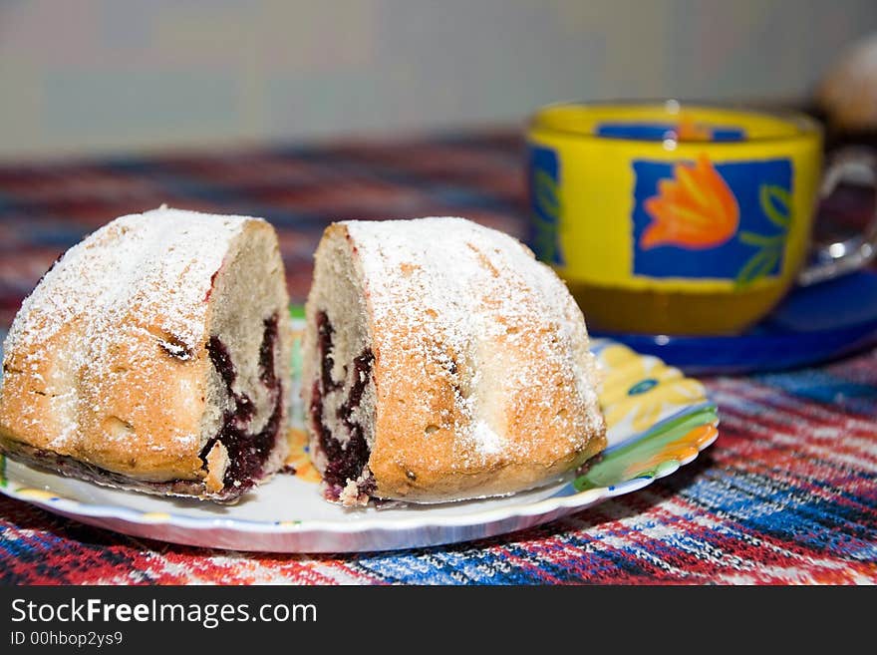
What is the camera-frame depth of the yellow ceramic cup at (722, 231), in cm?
45.2
